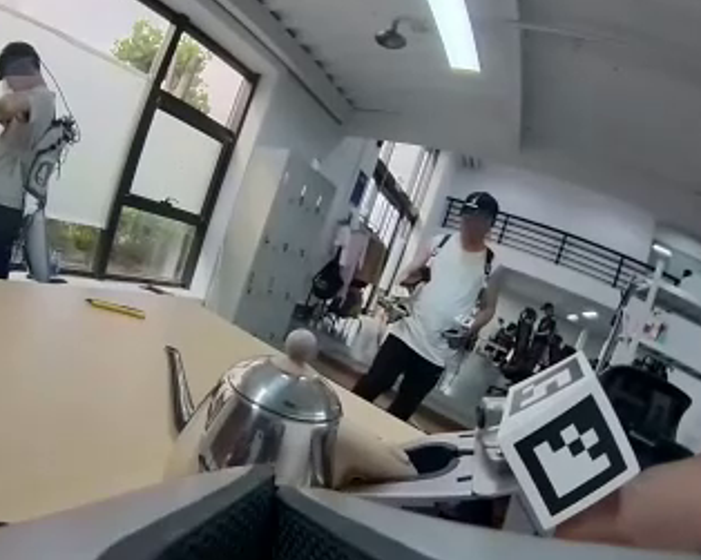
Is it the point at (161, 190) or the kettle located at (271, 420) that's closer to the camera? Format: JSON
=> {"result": "kettle located at (271, 420)"}
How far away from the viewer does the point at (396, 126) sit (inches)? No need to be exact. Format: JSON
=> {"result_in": 145}
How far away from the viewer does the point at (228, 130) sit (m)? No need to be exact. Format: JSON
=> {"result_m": 2.88}
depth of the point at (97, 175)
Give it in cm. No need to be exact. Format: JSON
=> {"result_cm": 198}
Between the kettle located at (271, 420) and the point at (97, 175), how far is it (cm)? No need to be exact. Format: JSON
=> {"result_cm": 263}
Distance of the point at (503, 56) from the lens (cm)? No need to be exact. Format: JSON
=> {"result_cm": 211}
